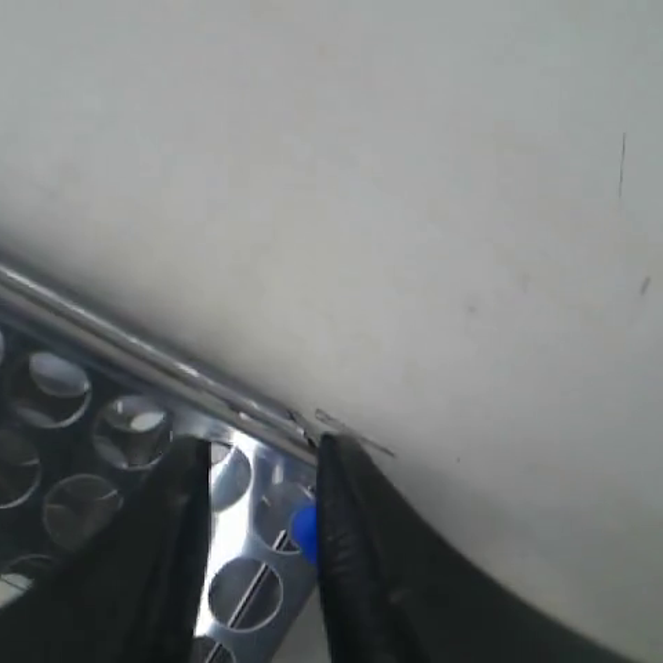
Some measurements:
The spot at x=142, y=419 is 0.09 meters above the work surface.
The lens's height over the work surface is 0.28 meters.
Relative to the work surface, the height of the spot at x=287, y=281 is 0.00 meters.
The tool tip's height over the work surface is 0.16 meters.
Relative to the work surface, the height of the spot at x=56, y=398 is 0.09 meters.
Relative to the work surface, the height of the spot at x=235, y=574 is 0.09 meters.
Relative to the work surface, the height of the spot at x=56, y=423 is 0.09 meters.
